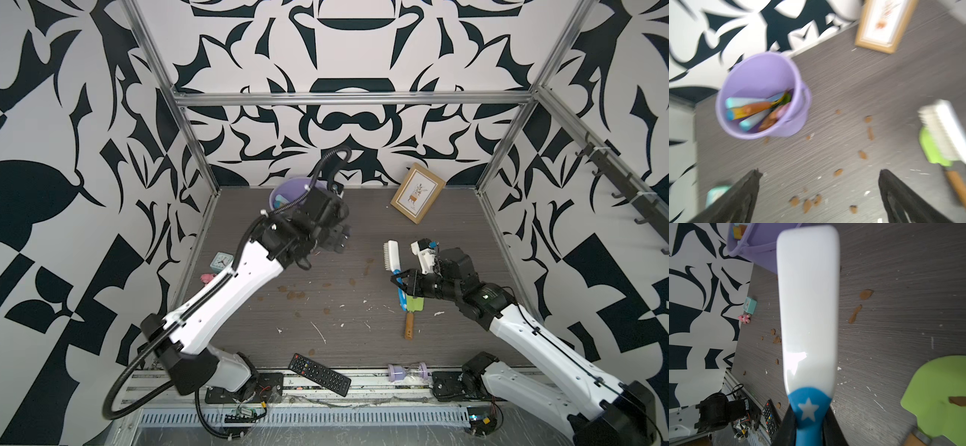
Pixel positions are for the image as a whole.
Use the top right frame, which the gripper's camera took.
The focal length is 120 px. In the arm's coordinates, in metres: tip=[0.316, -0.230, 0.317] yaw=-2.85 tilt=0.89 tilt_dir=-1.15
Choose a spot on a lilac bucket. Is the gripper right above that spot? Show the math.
Lilac bucket: at (758, 77)
Spot straight below the gripper: (834, 168)
Error right in the picture ≈ -0.202 m
Error up in the picture ≈ 0.233 m
Picture right, in the arm's axes = (cos(yaw), sin(yaw)) = (cos(-2.85), sin(-2.85)) = (-0.958, -0.287)
Picture up, in the arm's axes = (-sin(yaw), cos(yaw)) = (0.287, -0.958)
Move = error right × picture right + error up × picture up = -0.202 × (-0.958, -0.287) + 0.233 × (0.287, -0.958) = (0.260, -0.165) m
New position = tip + move = (0.316, -0.230) + (0.260, -0.165) = (0.576, -0.395) m
Distance to move = √(0.260² + (-0.165)²) = 0.308 m
Lined up (within 0.02 m)? 0.308 ≥ 0.02, so no
